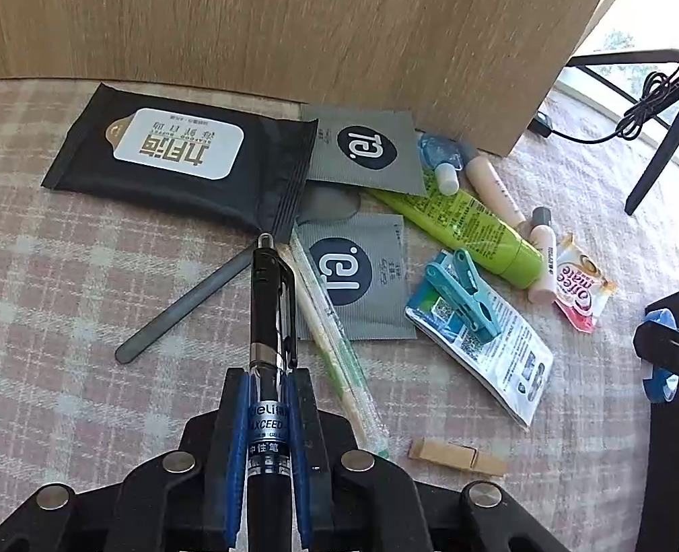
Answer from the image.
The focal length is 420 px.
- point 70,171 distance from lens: 19 cm
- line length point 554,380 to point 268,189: 21 cm
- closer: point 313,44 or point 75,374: Point 75,374
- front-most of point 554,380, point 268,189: Point 268,189
